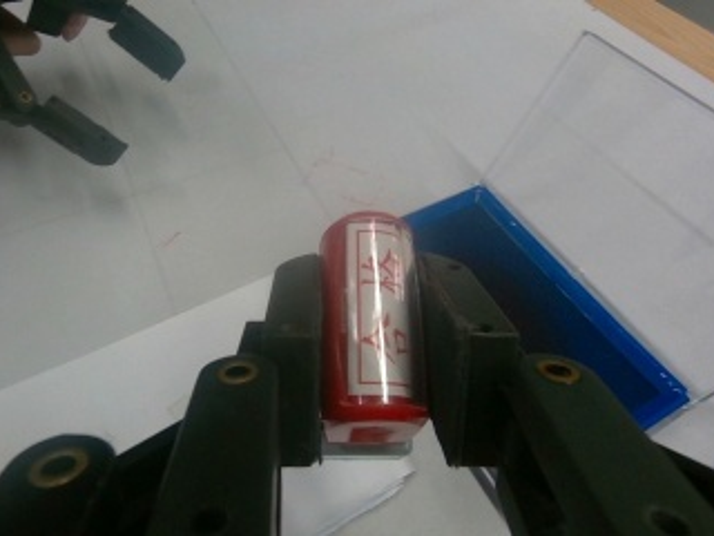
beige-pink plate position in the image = No beige-pink plate visible
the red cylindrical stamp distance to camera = 3.5 in
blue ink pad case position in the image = 567,324
